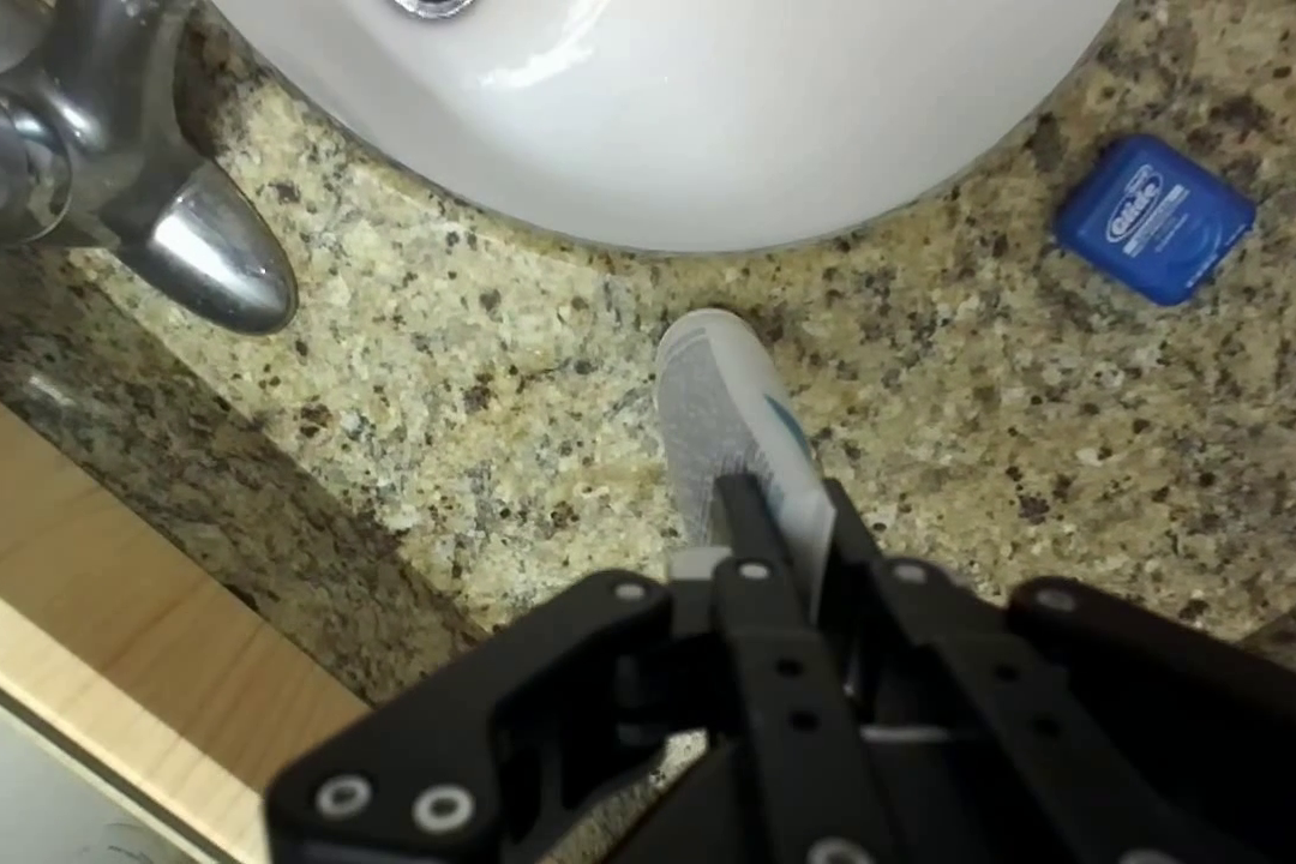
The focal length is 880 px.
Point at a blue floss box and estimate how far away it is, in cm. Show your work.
Pixel: (1156, 220)
Edge pixels: (1085, 176), (1219, 263)
Apparent size = √((1219 - 1085)² + (263 - 176)²) = 160 px
Actual size ≈ 5.2 cm
Distance from the camera = focal length · actual size / apparent size = 880 · 5.2 / 160 = 28.6 cm
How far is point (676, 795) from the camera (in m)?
0.088
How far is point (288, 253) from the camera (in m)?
0.331
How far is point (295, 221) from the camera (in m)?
0.326
